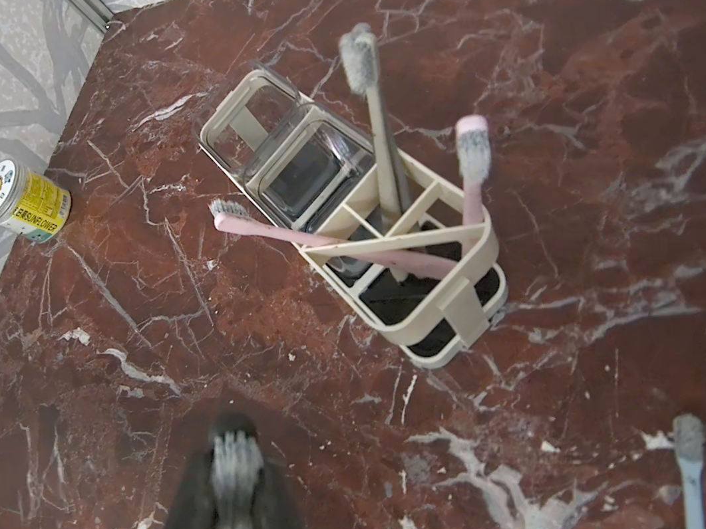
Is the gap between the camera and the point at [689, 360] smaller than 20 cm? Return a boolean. false
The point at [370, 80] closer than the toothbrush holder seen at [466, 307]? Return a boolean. true
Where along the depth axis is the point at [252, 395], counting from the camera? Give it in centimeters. around 37.8 cm
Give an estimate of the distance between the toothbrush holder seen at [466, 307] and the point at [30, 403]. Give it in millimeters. around 474 mm
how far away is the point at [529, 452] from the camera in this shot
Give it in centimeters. around 31.7 cm
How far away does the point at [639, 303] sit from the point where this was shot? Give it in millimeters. around 325 mm
